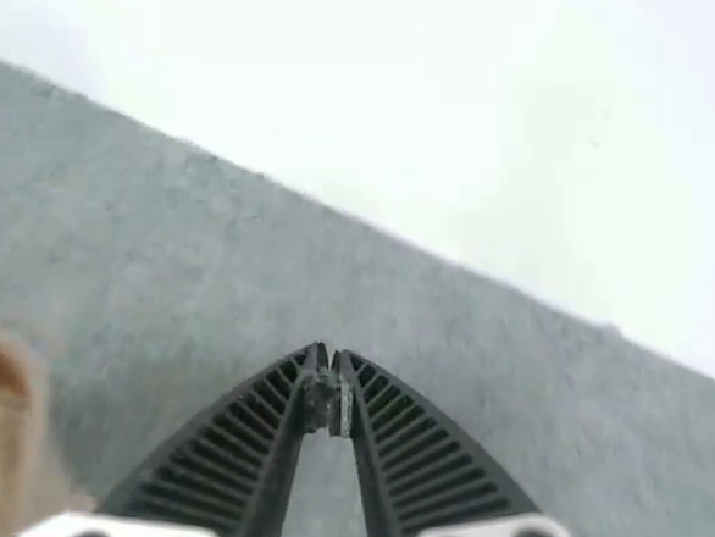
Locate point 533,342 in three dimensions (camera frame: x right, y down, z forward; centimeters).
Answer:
(11.7, 4.9, 37.0)

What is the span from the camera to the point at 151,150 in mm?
363

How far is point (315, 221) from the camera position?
37.0 cm

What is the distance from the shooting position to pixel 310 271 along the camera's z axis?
0.35m

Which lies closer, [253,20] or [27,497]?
[27,497]

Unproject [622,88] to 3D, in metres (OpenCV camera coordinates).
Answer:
(0.144, -0.098, 0.301)

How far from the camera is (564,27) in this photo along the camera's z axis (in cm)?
28.2

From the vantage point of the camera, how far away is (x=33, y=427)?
0.860 feet

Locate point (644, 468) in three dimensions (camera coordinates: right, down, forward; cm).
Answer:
(17.6, 12.2, 34.5)

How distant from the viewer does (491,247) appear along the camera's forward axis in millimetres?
410

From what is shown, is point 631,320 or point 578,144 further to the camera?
point 631,320

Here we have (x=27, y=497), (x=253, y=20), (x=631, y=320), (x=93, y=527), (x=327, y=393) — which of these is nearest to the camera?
(x=93, y=527)

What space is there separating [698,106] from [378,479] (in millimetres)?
304

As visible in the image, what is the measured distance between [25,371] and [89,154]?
14.3cm

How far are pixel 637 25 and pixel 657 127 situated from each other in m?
0.06

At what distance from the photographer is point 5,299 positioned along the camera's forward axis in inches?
11.59

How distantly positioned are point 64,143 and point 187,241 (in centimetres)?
10.4

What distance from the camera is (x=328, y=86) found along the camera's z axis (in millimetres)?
336

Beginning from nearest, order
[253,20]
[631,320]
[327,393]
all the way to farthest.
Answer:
[327,393], [253,20], [631,320]

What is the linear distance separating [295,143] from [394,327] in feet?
0.46

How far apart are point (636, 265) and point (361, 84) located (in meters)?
0.23

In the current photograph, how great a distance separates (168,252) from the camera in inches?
12.88

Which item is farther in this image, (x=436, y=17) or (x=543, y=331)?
(x=543, y=331)
